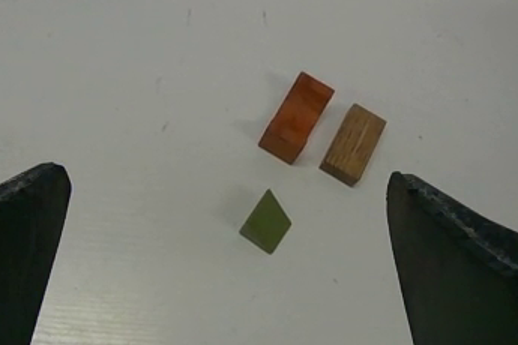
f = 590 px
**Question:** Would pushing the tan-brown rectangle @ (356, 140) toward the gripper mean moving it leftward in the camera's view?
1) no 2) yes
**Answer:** 2)

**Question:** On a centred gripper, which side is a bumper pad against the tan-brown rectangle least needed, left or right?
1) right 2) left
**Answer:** 2)

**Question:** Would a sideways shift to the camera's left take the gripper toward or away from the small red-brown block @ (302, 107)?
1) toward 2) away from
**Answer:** 2)

